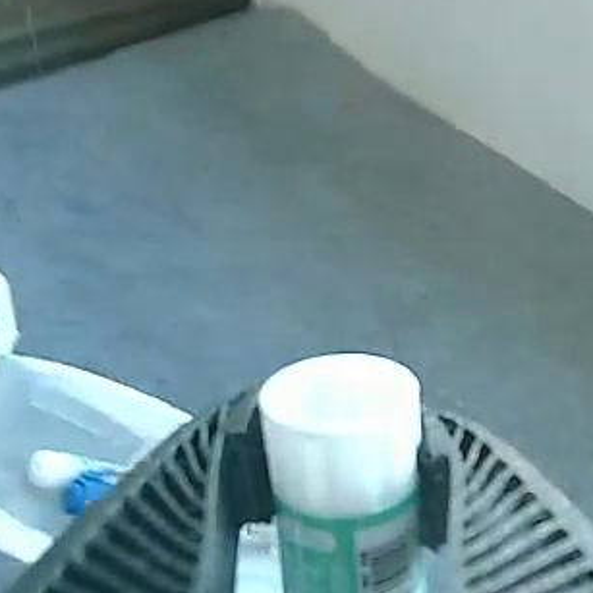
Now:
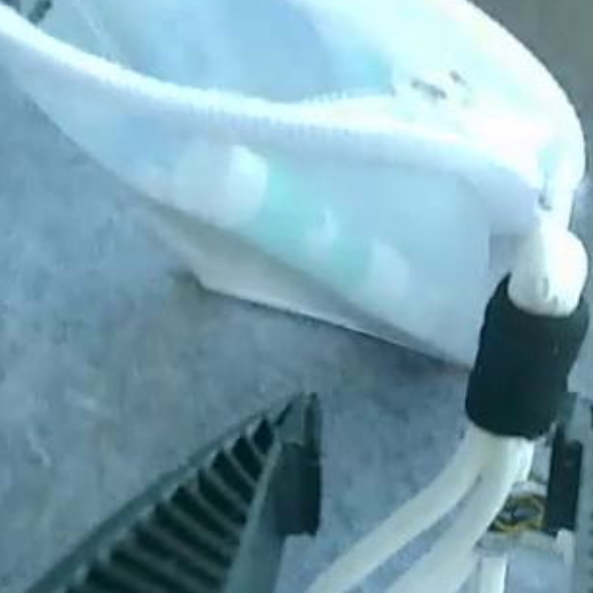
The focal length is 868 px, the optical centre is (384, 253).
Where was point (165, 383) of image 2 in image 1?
out of view
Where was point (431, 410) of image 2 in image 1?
out of view
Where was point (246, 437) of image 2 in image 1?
on the gripper
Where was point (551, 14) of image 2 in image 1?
[431, 178]
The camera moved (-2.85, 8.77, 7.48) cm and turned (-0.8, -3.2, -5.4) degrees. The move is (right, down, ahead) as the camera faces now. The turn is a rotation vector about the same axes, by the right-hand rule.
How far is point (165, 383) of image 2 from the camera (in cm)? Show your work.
Same point in image 1: out of view, so can't triangulate
Depth: about 30.0 cm
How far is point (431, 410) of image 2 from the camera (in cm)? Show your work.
Same point in image 1: out of view, so can't triangulate
Depth: about 30.0 cm
